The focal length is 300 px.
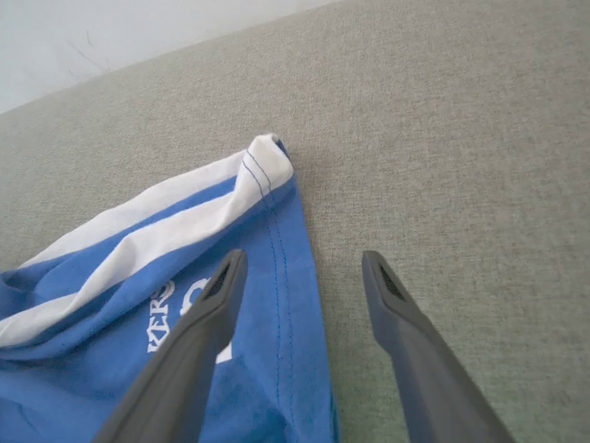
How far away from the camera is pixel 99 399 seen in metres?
0.14

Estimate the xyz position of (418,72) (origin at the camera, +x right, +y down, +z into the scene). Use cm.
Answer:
(8.0, -9.7, 19.3)

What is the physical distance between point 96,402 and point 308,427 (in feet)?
0.32

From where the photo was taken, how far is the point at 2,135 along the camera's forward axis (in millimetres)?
389

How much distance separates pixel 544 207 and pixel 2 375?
26.6 centimetres

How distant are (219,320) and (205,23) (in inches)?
19.31

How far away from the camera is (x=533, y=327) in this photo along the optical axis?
11.3 cm

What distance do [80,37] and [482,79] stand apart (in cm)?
58.7

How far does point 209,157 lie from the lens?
0.694 ft

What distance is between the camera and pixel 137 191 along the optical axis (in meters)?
0.22

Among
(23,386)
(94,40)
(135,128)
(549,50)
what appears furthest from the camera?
(94,40)

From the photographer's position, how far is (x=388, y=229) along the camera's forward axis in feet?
0.49

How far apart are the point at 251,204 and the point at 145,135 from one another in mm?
161

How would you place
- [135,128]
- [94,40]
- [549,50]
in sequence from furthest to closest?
[94,40] > [135,128] > [549,50]

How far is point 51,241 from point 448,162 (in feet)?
0.90

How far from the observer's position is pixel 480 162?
5.88 inches

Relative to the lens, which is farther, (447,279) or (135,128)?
(135,128)

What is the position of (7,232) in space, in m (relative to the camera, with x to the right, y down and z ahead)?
(-0.241, 0.010, 0.253)

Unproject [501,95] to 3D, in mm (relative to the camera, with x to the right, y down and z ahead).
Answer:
(117, -71, 165)

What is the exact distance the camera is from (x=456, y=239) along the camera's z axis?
0.14 m

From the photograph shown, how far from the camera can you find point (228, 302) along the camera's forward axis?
3.32 inches

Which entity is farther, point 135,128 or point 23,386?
point 135,128

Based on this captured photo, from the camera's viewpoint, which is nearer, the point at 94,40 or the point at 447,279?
the point at 447,279
